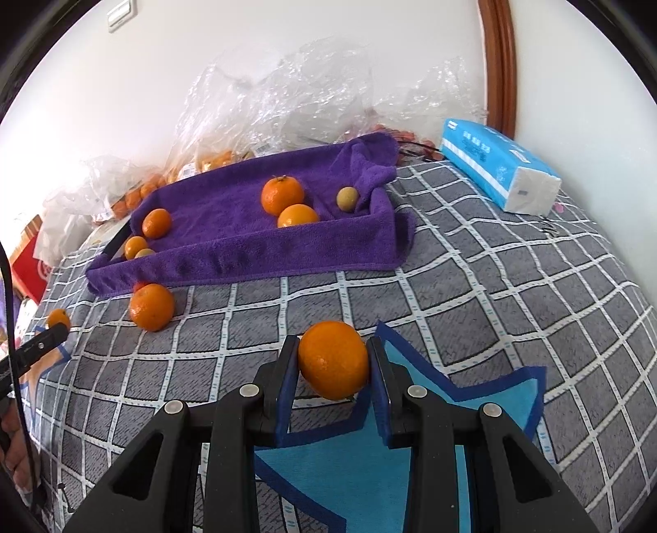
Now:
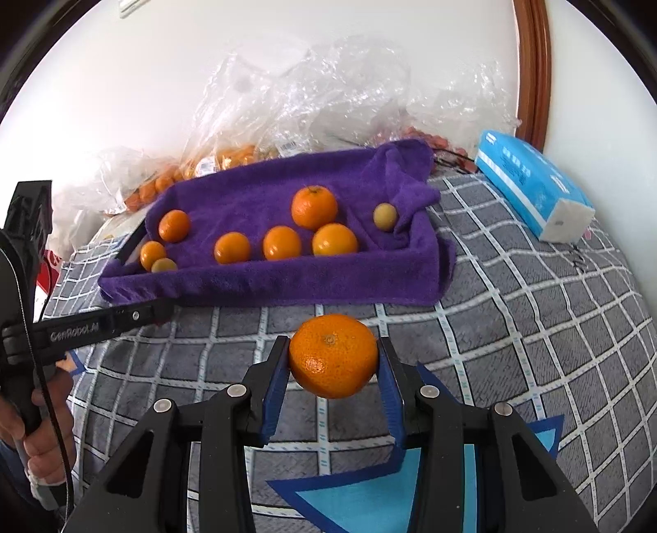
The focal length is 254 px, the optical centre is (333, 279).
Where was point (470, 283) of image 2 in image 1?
[429, 247]
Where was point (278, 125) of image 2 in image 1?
[253, 129]
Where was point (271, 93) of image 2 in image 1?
[247, 101]
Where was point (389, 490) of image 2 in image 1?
[353, 449]
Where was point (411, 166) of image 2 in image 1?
[377, 158]
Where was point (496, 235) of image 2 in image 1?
[458, 208]
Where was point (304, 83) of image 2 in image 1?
[276, 89]
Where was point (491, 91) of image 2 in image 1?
[455, 84]
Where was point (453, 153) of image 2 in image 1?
[419, 145]
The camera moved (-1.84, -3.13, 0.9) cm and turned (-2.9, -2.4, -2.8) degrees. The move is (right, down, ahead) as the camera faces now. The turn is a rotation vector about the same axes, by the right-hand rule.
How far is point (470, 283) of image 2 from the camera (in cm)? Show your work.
Same point in image 1: (429, 247)
Lens distortion: too large to triangulate
Depth ≈ 16.5 cm
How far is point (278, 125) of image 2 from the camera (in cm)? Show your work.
Same point in image 1: (253, 129)
Lens distortion: too large to triangulate
Depth ≈ 32.0 cm
